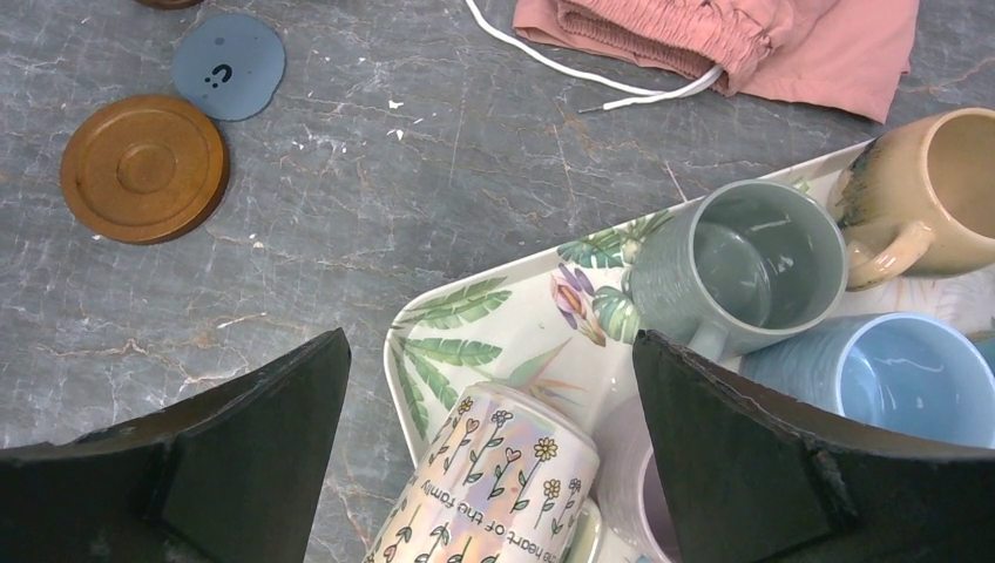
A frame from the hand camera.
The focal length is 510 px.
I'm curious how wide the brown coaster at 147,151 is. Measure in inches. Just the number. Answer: 4.5
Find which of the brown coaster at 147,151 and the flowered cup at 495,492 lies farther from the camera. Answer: brown coaster
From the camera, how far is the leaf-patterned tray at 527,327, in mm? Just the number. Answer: 346
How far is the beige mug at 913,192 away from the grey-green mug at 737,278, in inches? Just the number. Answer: 4.2
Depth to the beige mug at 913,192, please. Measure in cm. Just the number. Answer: 29.2
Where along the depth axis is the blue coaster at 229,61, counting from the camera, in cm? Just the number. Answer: 38.0
